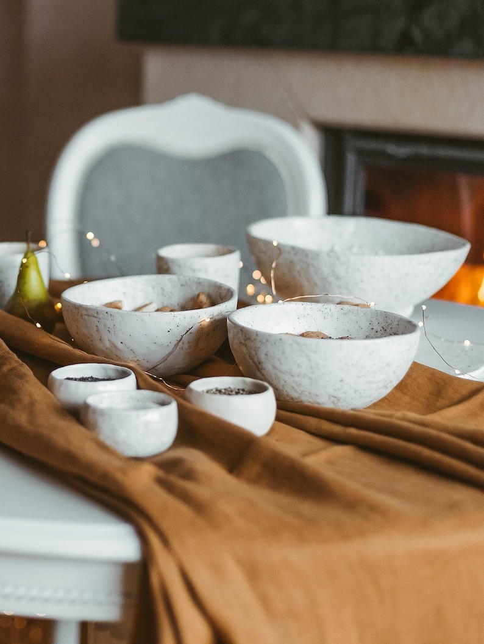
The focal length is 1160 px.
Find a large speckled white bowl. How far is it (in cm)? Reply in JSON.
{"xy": [355, 259], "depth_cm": 126.9}
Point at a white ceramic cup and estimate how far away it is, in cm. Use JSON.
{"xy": [132, 420], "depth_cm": 96.8}
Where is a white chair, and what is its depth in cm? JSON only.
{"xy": [174, 185], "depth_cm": 201.7}
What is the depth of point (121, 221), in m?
2.026
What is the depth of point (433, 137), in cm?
227.0
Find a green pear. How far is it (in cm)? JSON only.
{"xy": [32, 295], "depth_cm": 125.9}
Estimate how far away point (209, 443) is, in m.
0.995
